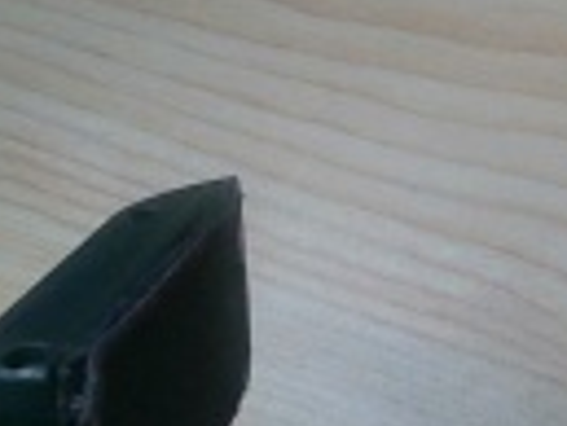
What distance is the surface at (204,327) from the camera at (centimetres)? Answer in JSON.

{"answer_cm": 9.1}

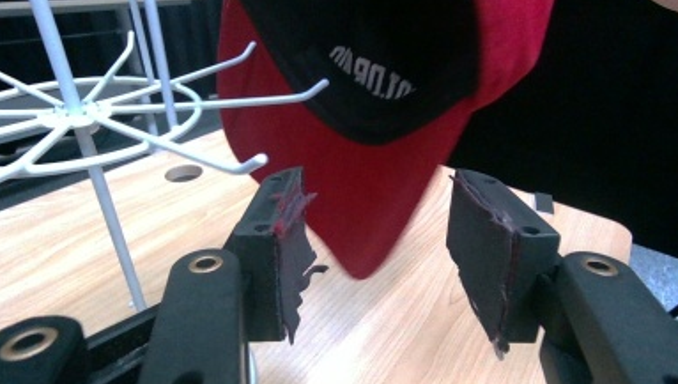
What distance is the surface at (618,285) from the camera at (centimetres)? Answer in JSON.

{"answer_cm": 6.3}

